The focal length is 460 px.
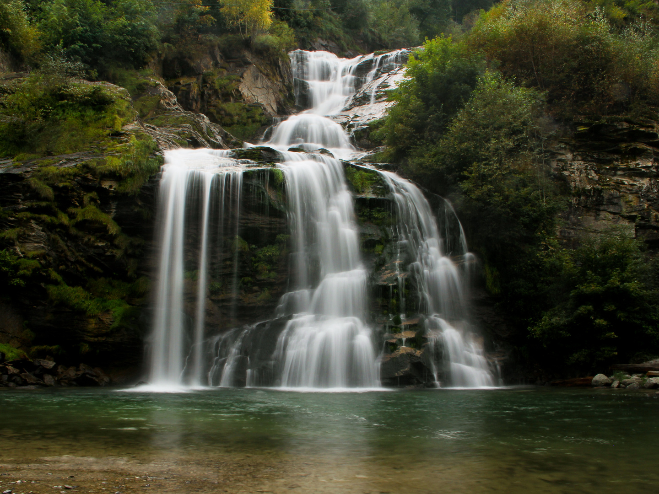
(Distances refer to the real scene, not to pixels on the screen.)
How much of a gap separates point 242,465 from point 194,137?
68.0 ft

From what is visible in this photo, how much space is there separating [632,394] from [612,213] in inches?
448

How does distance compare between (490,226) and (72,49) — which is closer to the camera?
(490,226)

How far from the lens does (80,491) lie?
12.1 feet

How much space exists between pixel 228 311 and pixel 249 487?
13.8 meters

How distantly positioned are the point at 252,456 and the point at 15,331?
1314cm

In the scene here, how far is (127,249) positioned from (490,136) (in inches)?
626

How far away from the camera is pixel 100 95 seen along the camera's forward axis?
62.9 ft

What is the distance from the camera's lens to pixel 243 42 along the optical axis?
35931 millimetres

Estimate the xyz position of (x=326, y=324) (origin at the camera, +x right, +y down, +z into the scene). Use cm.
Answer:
(-9, 258, 1526)

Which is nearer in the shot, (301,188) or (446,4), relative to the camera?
(301,188)

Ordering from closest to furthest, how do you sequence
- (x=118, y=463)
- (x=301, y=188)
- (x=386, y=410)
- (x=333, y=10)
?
(x=118, y=463) < (x=386, y=410) < (x=301, y=188) < (x=333, y=10)

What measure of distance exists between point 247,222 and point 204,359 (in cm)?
521

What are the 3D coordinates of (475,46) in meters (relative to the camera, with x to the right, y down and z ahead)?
(8.58, -11.82, 27.28)

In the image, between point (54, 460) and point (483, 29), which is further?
point (483, 29)

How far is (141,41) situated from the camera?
92.1ft

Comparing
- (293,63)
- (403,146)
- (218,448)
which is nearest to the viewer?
(218,448)

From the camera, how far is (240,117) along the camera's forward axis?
30673 millimetres

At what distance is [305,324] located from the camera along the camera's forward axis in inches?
608

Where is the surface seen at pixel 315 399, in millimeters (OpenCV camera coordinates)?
(-340, 3693, 11161)

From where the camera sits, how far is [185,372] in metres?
15.5

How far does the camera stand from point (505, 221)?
62.5 ft

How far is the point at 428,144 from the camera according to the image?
73.8 ft
